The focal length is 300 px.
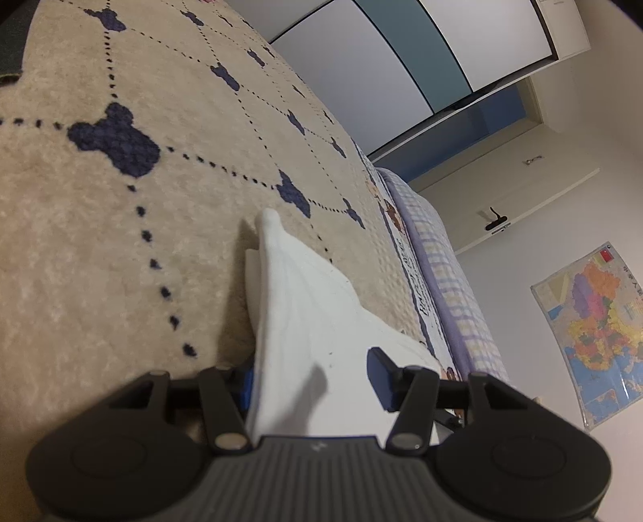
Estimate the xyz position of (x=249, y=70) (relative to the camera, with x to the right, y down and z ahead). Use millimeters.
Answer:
(-127, -389, 439)

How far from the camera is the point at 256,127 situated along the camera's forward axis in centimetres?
33.2

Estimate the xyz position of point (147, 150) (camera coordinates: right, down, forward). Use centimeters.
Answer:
(-10.6, -8.2, 15.1)

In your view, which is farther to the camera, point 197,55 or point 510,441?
point 197,55

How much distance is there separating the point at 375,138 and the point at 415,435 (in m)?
1.774

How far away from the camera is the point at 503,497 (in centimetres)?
3.7

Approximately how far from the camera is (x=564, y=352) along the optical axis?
50.15 inches

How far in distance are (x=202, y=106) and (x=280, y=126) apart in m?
0.201

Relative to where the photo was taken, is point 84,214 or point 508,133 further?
point 508,133

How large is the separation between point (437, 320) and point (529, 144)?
2333 mm

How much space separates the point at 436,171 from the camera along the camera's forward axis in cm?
248.3

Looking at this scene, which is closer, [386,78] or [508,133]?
[386,78]

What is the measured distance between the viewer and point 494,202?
192.5 cm

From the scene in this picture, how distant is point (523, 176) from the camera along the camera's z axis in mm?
1836

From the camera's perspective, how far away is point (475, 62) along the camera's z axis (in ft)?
3.872

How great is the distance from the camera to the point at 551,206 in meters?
1.677

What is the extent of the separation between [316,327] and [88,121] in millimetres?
190
